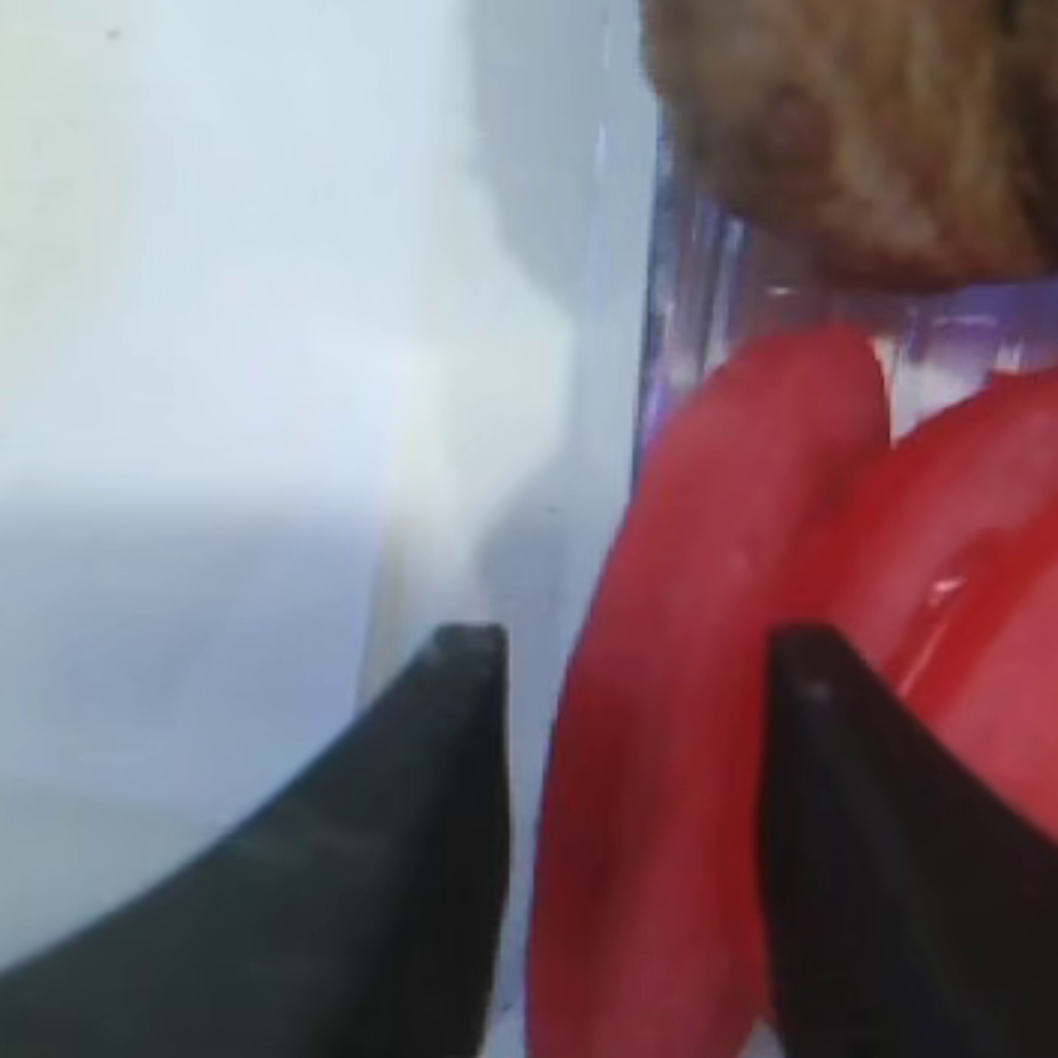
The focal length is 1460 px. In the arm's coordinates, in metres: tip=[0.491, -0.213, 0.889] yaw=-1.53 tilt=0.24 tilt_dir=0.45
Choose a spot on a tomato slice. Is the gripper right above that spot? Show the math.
Tomato slice: at (642, 1011)
Going straight down, the gripper lands at: (636, 734)
Offset right in the image ≈ 0.001 m
Offset up in the image ≈ -0.023 m
Image right, in the arm's axes = (cos(yaw), sin(yaw)) = (cos(-1.53), sin(-1.53)) = (0.041, -0.999)
Image up, in the arm's axes = (-sin(yaw), cos(yaw)) = (0.999, 0.041)
Move = offset right × image right + offset up × image up = 0.001 × (0.041, -0.999) + (-0.023) × (0.999, 0.041) = (-0.023, -0.002) m
Goal = tip + move = (0.491, -0.213) + (-0.023, -0.002) = (0.468, -0.215) m
Distance to move = √((-0.023)² + (-0.002)²) = 0.023 m
Lined up (within 0.02 m)? 0.023 ≥ 0.02, so no
